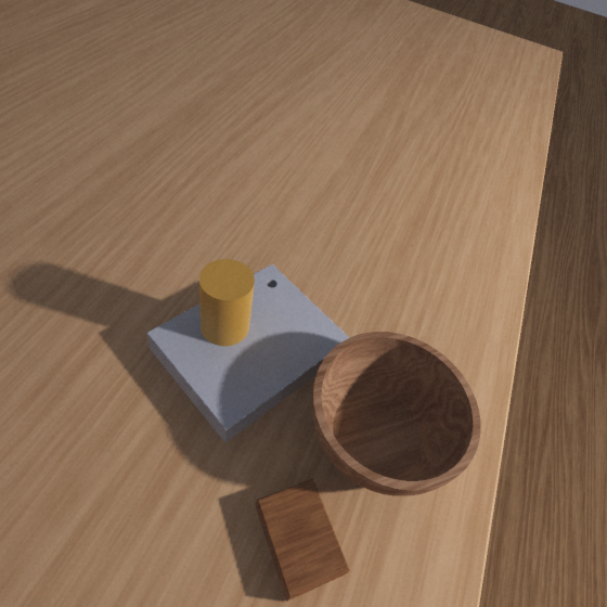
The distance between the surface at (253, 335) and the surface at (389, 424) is 11cm.
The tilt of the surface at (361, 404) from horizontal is 0 degrees.
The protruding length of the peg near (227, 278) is 5cm.
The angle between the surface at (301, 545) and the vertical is 90 degrees.
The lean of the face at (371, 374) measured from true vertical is 29 degrees.
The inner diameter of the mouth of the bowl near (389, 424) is 9cm.
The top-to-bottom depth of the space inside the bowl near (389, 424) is 4cm.
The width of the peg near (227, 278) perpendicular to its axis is 3cm.
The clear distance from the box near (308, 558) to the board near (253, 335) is 4cm.
